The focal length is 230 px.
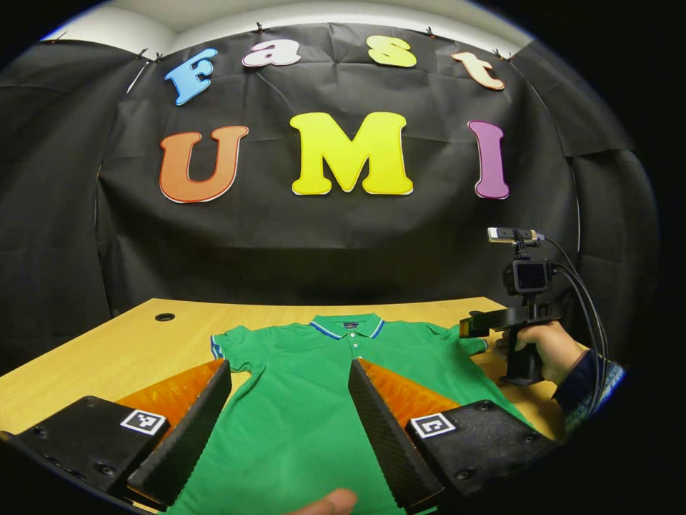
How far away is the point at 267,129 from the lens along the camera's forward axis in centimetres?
52.6

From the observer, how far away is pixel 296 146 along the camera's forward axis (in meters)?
0.541

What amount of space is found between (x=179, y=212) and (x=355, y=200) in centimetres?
49.3

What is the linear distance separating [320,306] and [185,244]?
43.4cm

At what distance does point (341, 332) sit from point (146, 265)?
64.3cm

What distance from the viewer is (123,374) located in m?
0.186

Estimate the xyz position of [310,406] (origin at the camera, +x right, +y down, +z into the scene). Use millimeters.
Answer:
(-30, 211, 228)

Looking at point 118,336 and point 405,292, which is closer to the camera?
point 118,336

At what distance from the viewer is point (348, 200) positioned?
22.30 inches

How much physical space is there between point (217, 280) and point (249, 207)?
0.824 ft

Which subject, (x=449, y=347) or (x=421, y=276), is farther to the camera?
(x=421, y=276)

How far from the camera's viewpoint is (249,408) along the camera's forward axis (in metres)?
0.207

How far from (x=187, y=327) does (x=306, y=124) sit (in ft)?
2.150

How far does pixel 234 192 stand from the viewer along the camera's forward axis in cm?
53.7

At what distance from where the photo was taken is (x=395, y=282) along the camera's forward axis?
24.05 inches

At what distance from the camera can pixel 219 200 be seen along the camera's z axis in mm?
534

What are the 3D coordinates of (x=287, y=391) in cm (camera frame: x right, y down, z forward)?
(-6.5, 20.4, 25.2)

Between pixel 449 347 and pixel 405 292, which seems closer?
pixel 449 347

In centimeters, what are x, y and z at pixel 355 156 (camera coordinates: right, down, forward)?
(4.3, -29.8, 54.7)

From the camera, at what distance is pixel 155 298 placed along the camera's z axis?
524mm

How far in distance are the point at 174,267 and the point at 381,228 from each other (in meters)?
0.609
